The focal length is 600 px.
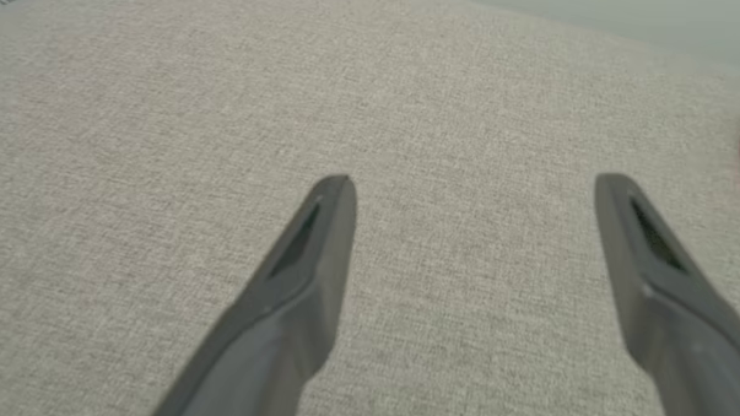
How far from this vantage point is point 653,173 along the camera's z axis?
25.6 centimetres

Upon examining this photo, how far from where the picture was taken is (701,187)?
25.0 centimetres

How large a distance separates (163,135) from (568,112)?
18.6cm

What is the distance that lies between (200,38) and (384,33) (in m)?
0.099

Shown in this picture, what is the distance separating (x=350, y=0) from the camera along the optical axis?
0.393 meters

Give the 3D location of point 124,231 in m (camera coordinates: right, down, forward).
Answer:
(-0.080, 0.007, 0.221)

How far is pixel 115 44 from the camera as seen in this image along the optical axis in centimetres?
32.0

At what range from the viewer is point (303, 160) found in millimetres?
251

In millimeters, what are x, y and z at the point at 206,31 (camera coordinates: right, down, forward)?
(-86, -95, 336)

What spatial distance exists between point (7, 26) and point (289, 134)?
0.593 feet

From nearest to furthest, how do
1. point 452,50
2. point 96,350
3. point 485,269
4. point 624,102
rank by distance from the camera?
point 96,350 < point 485,269 < point 624,102 < point 452,50

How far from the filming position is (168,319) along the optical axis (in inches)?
7.70

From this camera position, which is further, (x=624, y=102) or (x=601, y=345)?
(x=624, y=102)

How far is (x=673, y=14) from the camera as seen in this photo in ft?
2.024

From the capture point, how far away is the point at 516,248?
218 millimetres

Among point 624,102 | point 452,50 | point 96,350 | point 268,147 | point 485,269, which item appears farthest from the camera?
point 452,50

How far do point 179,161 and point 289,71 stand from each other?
8.1cm

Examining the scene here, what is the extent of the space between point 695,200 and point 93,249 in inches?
9.07

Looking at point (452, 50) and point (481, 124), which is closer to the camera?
point (481, 124)

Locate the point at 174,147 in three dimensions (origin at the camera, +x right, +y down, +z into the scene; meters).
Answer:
(-0.076, -0.025, 0.255)

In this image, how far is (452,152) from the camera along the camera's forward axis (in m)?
0.260

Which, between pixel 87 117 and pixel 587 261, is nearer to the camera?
pixel 587 261
